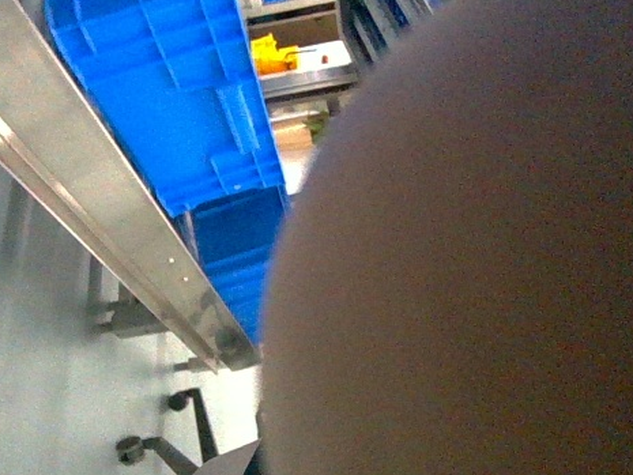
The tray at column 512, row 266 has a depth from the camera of 5.3 cm.
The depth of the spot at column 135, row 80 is 54.1 cm.
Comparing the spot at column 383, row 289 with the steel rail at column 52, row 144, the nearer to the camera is the spot at column 383, row 289.
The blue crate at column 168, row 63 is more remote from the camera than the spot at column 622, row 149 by 48.0 cm.
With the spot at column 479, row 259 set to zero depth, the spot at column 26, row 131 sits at 41.4 cm.
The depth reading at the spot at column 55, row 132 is 48.0 cm.
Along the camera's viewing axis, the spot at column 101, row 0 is 48.1 cm out.
